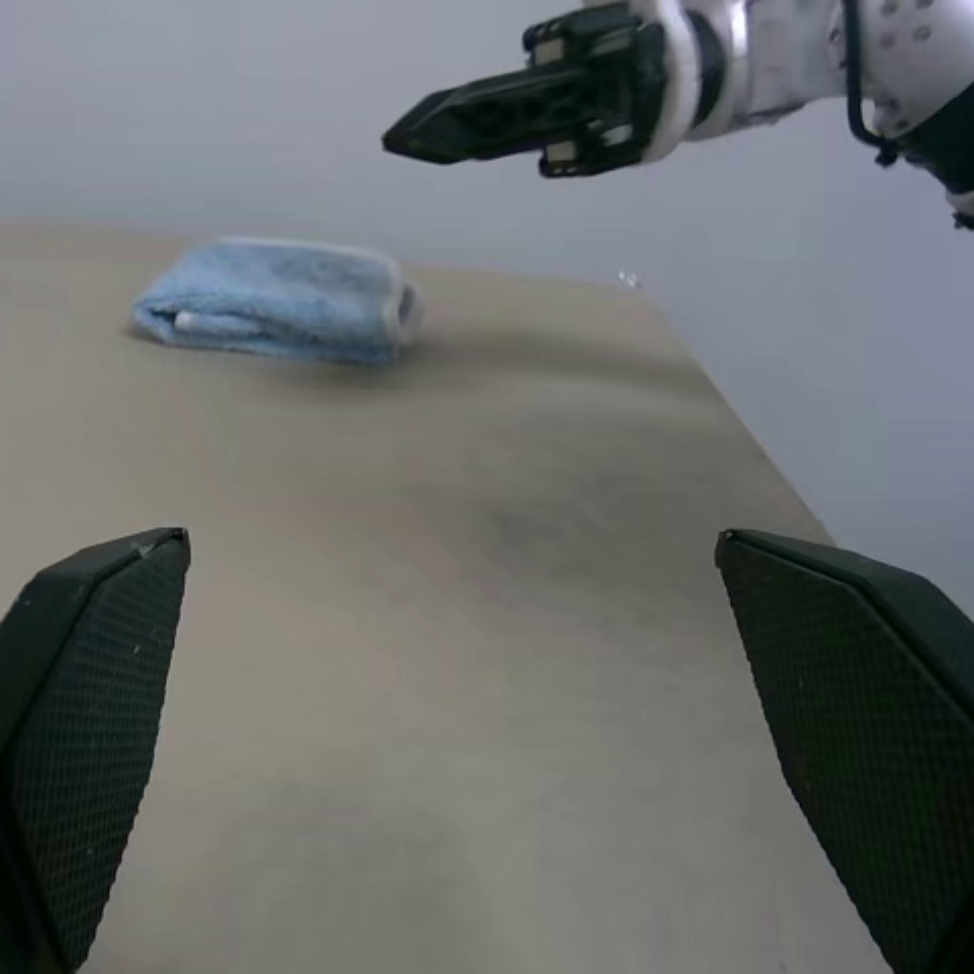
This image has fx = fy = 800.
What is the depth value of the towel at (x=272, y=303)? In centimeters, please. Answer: 44.6 centimeters
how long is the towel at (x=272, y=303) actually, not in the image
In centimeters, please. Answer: 15.6 centimeters
